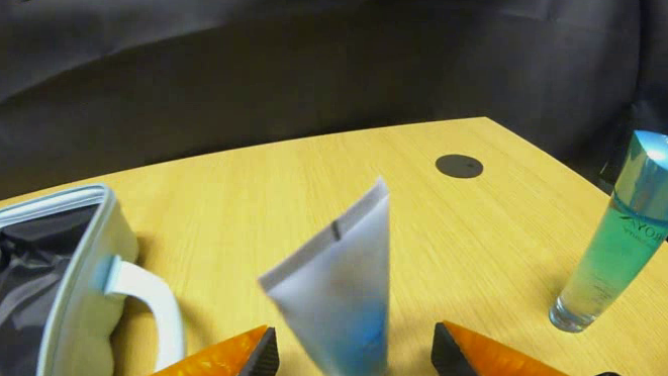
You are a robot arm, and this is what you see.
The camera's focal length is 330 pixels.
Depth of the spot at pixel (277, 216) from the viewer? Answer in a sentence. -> The camera sees the spot at pixel (277, 216) at a depth of 11.8 in.
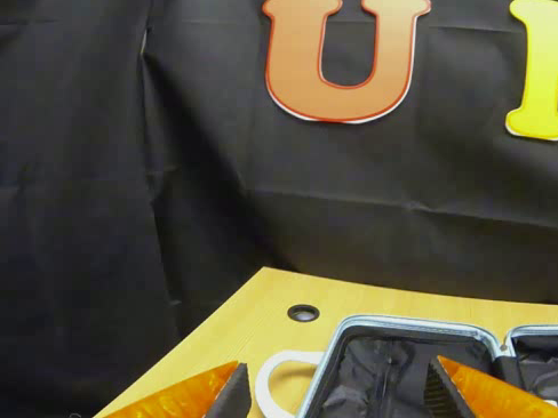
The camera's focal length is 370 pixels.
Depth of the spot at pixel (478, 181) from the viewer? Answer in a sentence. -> The camera sees the spot at pixel (478, 181) at a depth of 21.7 in.
